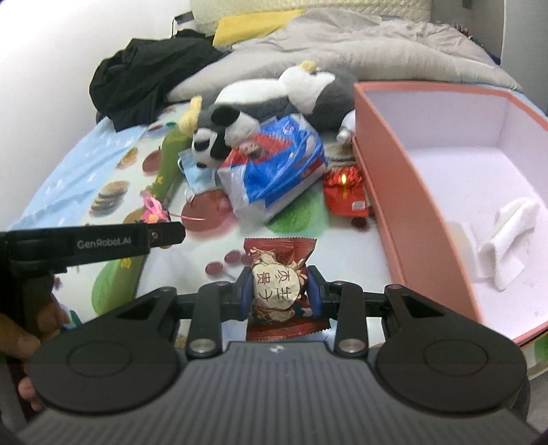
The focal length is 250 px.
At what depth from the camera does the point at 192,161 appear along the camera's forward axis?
411 mm

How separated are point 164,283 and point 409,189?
284 mm

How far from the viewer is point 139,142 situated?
573 mm

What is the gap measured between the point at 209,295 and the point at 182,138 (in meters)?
0.409

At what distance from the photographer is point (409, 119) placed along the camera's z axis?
337mm

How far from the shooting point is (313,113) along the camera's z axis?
39.6 cm

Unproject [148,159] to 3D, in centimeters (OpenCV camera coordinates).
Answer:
(-28.8, -11.6, 50.2)

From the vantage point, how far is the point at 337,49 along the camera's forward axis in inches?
22.77

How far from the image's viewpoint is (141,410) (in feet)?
0.105

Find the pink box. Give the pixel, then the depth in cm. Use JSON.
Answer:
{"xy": [387, 178], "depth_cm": 23.4}

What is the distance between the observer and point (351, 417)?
3.4 cm

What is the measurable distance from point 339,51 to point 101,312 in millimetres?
759

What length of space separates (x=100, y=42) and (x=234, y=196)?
1805mm

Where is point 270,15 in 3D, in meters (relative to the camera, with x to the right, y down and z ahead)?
(-0.064, -1.395, 1.409)

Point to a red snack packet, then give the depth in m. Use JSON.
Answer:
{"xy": [279, 291], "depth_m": 0.126}

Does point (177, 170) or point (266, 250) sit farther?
point (177, 170)

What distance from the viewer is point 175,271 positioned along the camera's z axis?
292 millimetres

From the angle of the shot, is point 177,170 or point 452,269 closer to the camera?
point 452,269

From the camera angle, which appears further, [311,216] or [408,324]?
[311,216]
